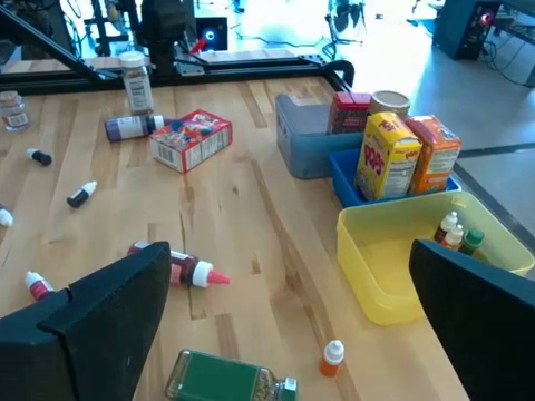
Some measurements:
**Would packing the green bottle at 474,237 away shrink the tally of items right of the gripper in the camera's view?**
Yes.

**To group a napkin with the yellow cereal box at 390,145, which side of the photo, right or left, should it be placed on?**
Right.

